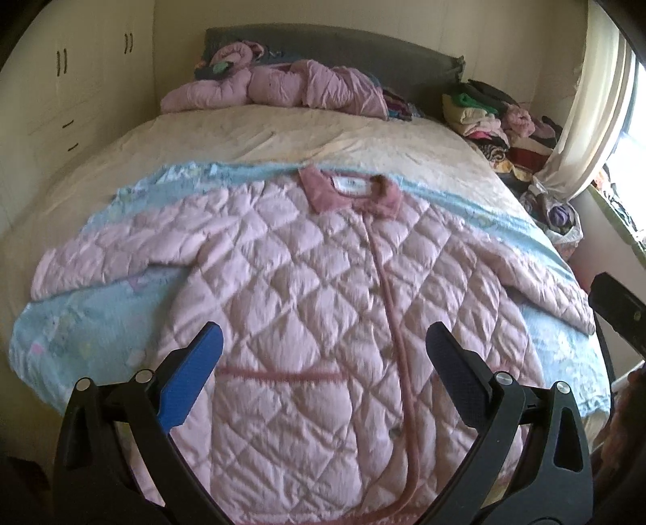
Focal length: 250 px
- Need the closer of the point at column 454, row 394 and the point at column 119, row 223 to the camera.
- The point at column 454, row 394 is closer.
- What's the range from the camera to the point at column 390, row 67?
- That's 144.1 cm.
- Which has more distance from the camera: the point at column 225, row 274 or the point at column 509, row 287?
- The point at column 509, row 287, it's more distant.
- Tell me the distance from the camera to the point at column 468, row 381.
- The camera is 6.8 cm from the point at column 468, row 381.
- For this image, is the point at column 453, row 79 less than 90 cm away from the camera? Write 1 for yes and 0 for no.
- 0
